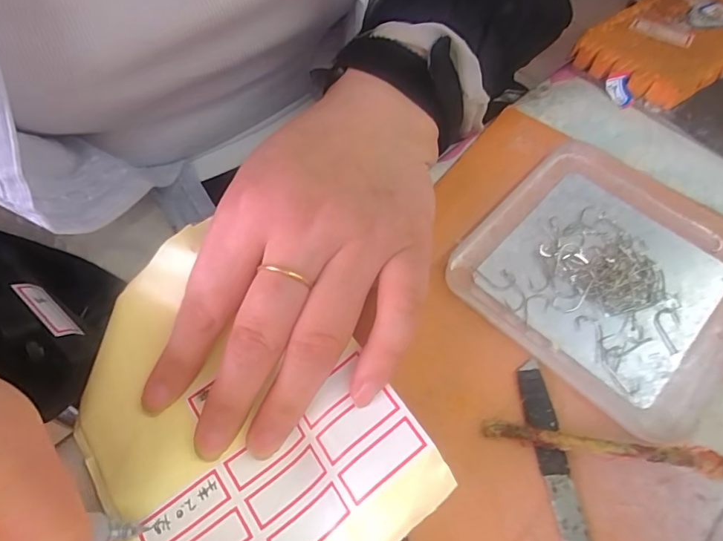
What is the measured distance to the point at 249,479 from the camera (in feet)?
0.532

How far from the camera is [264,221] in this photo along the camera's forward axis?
15.6cm

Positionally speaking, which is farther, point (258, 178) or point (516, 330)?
point (516, 330)

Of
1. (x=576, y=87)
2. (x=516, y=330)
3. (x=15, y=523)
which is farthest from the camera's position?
(x=576, y=87)

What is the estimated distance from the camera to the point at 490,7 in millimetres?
223

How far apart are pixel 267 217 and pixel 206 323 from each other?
1.81 inches

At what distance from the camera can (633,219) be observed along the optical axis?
0.217m

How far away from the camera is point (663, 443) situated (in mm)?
162

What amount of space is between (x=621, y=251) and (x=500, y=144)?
0.266 feet

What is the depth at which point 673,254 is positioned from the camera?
206 mm

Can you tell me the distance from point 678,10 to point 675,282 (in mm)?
197

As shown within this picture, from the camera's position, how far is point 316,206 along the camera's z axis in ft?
0.520

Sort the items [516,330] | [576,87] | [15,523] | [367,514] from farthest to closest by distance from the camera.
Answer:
1. [576,87]
2. [516,330]
3. [367,514]
4. [15,523]

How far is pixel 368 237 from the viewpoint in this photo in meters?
0.163

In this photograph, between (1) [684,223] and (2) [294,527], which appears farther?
(1) [684,223]

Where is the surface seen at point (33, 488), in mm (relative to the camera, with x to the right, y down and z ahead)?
(-84, 56, 115)

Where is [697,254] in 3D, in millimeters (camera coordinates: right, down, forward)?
(154, -8, 208)

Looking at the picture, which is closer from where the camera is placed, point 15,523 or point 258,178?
point 15,523

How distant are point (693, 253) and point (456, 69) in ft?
0.456

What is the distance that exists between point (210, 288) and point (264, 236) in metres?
0.028

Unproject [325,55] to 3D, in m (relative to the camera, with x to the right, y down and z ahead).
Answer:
(-0.021, -0.127, 0.266)

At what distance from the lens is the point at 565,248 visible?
205 mm

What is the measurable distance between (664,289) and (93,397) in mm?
247
